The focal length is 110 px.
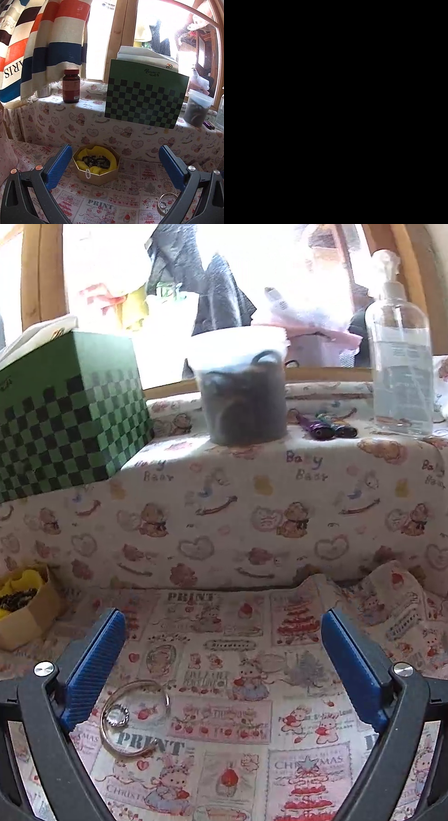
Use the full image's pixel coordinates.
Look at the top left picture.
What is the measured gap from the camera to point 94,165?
0.236 metres

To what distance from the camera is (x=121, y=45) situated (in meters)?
0.348

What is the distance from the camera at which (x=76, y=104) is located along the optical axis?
30.2 centimetres

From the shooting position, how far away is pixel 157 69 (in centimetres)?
18.4

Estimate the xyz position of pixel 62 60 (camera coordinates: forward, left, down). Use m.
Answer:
(0.241, 0.135, -0.142)

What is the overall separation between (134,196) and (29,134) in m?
0.450

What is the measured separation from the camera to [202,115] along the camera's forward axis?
23.9cm

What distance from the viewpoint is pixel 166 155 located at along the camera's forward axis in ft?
0.272

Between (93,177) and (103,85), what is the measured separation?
0.301 metres

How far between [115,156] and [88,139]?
0.319 feet

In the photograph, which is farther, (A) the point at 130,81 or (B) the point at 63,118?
(B) the point at 63,118

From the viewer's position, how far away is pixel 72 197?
160mm

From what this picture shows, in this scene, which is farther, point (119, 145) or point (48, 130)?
point (48, 130)

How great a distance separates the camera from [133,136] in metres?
0.281

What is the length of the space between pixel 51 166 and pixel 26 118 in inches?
16.09

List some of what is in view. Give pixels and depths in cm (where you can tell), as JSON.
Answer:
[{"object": "dark bead bracelet", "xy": [96, 161]}, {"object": "small silver ring", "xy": [162, 205]}, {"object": "striped curtain", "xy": [38, 43], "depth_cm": 17.0}, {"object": "gold octagonal box", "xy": [98, 175], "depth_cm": 19.4}, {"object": "brown pill bottle", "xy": [71, 86], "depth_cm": 28.5}, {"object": "green checkered box", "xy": [145, 96], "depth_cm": 21.1}]

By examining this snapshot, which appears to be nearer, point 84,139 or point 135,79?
point 135,79

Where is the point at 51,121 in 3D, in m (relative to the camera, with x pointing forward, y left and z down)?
(0.313, 0.201, 0.029)
